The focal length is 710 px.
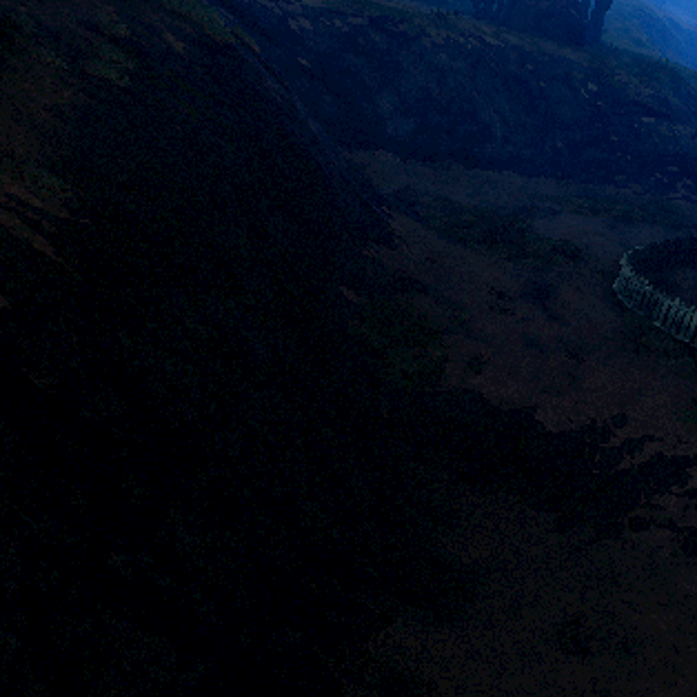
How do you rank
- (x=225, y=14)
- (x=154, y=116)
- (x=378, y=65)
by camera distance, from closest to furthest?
(x=154, y=116)
(x=225, y=14)
(x=378, y=65)

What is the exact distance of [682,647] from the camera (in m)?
10.6

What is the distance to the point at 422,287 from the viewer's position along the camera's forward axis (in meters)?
18.0

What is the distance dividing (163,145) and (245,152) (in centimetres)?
266

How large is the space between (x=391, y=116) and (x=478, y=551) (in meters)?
23.5

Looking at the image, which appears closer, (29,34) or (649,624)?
(649,624)

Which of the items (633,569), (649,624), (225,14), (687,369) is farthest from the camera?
(225,14)

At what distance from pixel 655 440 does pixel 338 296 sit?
291 inches

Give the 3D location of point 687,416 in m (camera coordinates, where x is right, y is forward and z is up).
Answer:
(7.30, 14.24, -1.44)

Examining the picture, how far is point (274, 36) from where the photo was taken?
102ft

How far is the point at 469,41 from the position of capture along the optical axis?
35.4 meters

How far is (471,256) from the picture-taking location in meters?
21.3

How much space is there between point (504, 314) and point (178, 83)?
873cm

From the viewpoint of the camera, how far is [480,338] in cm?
1641

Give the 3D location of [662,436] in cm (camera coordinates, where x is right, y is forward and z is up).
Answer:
(662, 1397, -184)

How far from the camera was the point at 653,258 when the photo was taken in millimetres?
23637

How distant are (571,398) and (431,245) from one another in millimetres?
7932

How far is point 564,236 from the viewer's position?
83.1ft

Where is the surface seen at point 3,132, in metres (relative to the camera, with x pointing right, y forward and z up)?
(-4.54, 11.02, 2.85)

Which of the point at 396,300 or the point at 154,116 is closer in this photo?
the point at 154,116

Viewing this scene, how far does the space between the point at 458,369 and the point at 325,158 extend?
25.4 feet

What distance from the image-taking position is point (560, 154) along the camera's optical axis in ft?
113
